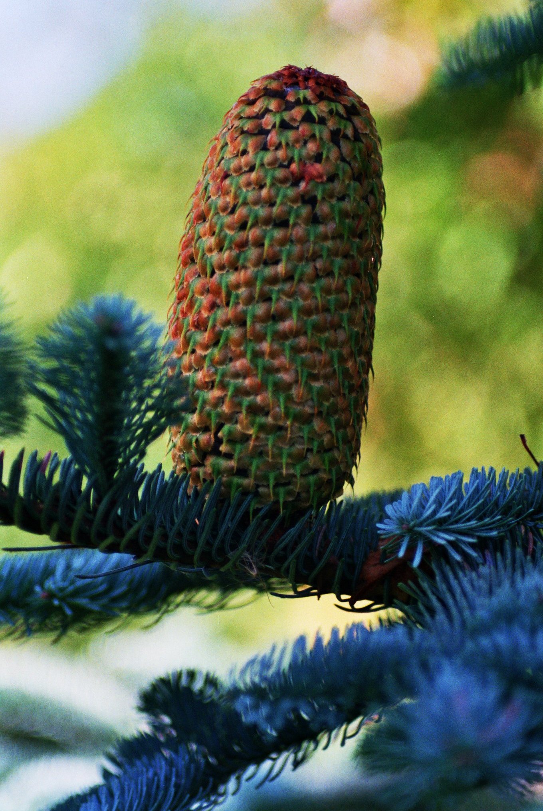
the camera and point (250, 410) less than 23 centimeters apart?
no

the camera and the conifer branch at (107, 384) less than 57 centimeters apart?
yes

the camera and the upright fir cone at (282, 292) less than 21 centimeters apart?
no

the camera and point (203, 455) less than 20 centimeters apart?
no

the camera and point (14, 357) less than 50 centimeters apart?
yes

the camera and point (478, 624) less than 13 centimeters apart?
no

